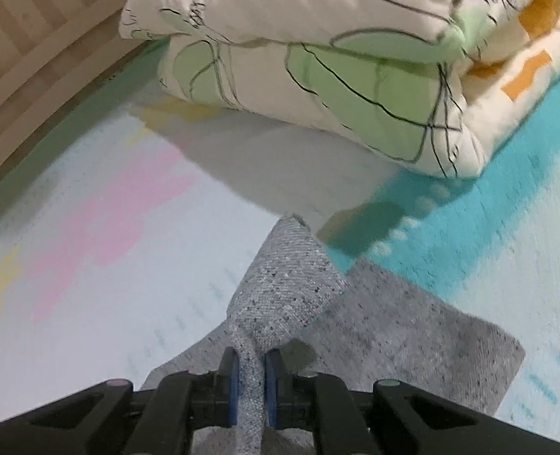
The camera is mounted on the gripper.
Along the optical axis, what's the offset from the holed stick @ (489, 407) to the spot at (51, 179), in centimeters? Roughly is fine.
I can't tell, because I don't see any holed stick.
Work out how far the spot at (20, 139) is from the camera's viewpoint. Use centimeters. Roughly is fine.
Roughly 92 cm.
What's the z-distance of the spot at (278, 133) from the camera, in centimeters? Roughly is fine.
I'd say 43 cm.
